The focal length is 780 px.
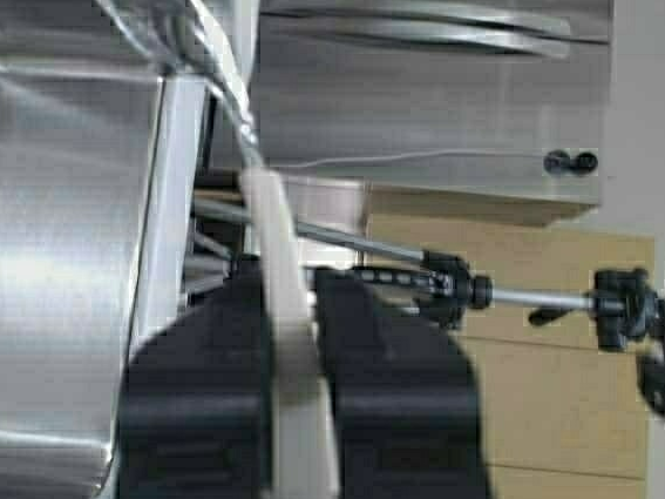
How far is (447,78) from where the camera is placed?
1834 mm

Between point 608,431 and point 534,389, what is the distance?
227 mm

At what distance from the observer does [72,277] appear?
0.64 meters

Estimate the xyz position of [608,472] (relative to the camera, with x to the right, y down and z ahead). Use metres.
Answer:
(0.738, 0.598, 2.096)

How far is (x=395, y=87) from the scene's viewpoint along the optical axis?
183.5cm

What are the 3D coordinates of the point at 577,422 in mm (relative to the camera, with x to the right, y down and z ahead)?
(660, 466, 2109)

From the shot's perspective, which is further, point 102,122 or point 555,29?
point 555,29

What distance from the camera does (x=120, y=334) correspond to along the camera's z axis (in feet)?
2.06

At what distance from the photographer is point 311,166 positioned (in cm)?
181.9

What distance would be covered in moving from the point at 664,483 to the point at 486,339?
0.65 meters

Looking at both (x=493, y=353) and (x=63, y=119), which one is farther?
(x=493, y=353)

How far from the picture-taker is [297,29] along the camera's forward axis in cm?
184.3

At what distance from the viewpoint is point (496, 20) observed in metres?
1.79

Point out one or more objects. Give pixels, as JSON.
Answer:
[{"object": "pan", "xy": [284, 361]}]

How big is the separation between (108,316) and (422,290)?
13.99 inches

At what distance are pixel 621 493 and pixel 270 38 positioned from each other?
4.899 feet

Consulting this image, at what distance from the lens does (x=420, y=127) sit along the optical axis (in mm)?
1826
